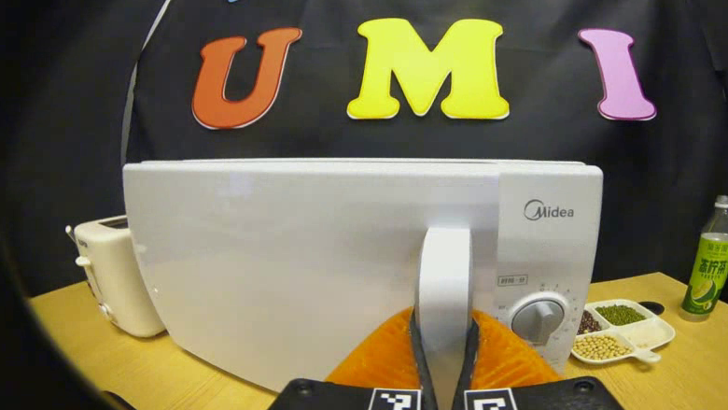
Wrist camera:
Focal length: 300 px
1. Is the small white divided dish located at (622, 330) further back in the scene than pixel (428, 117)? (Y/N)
N
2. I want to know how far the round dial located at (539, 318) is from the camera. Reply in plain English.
The z-distance from the camera to the round dial located at (539, 318) is 5.6 inches.
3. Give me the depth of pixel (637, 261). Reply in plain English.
Measured from the camera, pixel (637, 261) is 16.9 inches away.
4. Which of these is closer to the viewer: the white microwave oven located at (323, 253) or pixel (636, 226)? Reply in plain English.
Of the two, the white microwave oven located at (323, 253) and pixel (636, 226), the one nearest the camera is the white microwave oven located at (323, 253).
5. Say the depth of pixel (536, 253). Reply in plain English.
Pixel (536, 253) has a depth from the camera of 5.5 inches.
